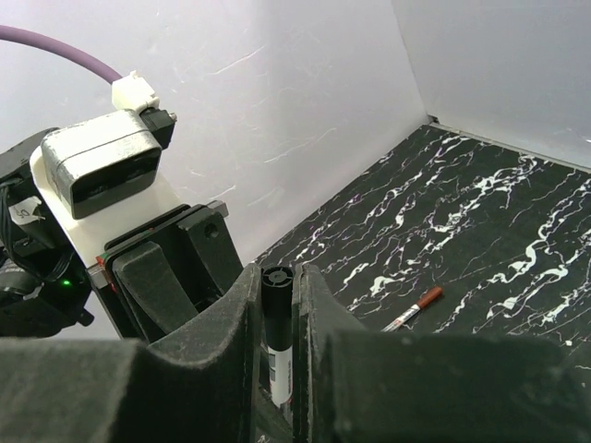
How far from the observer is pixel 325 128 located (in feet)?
2.660

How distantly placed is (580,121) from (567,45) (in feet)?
0.386

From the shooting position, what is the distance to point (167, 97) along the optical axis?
0.658 metres

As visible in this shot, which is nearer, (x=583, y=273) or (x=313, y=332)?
(x=313, y=332)

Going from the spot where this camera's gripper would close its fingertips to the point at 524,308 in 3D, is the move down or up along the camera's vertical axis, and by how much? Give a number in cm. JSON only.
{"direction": "down", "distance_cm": 9.2}

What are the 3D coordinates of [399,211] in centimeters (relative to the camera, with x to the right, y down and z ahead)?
(18.8, -1.7, 72.3)

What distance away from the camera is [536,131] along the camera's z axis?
666 millimetres

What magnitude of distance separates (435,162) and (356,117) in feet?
0.611

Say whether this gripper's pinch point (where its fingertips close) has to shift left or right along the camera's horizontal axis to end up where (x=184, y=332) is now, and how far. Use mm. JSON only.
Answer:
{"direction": "left", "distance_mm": 17}

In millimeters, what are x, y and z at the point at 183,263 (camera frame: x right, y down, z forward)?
(-59, 22, 210)

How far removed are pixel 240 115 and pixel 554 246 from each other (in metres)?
0.539

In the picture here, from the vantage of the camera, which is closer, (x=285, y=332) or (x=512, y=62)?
(x=285, y=332)

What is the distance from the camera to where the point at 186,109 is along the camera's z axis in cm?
67.9

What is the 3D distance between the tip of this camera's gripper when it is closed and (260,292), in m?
0.026

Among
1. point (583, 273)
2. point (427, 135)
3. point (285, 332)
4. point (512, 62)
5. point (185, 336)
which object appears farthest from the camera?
point (427, 135)

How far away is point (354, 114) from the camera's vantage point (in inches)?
32.56

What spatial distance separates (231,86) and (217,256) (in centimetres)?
55.3

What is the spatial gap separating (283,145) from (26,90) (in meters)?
0.418

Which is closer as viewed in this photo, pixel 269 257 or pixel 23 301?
pixel 23 301

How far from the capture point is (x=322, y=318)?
0.090m

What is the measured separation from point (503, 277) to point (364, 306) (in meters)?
0.201

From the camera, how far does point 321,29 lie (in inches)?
28.60

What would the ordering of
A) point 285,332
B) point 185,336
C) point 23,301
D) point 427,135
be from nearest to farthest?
point 185,336 → point 285,332 → point 23,301 → point 427,135

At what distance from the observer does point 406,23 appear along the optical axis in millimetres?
772

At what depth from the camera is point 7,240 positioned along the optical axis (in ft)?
0.800

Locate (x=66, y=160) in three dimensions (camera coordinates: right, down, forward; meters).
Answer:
(-0.090, -0.024, 0.158)

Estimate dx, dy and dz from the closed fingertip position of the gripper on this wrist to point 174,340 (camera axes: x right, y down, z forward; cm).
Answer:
(-1.8, 0.4, -7.1)
